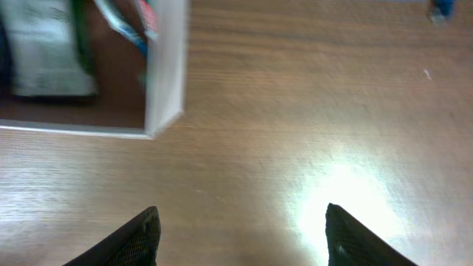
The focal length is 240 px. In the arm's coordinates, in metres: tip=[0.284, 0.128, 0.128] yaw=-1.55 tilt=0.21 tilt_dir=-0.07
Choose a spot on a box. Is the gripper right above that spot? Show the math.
Box: at (131, 111)
Where the gripper would land: (232, 137)
Error right in the picture ≈ -0.093 m
Error up in the picture ≈ 0.024 m
Picture right, in the arm's axes = (cos(yaw), sin(yaw)) = (cos(-1.55), sin(-1.55)) = (0.021, -1.000)
Picture up, in the arm's axes = (-sin(yaw), cos(yaw)) = (1.000, 0.021)
Move = error right × picture right + error up × picture up = -0.093 × (0.021, -1.000) + 0.024 × (1.000, 0.021) = (0.022, 0.094) m
Goal = tip + move = (0.284, 0.128) + (0.022, 0.094) = (0.306, 0.222) m
Distance to move = √(0.022² + 0.094²) = 0.097 m
Lined up (within 0.02 m)? 0.097 ≥ 0.02, so no
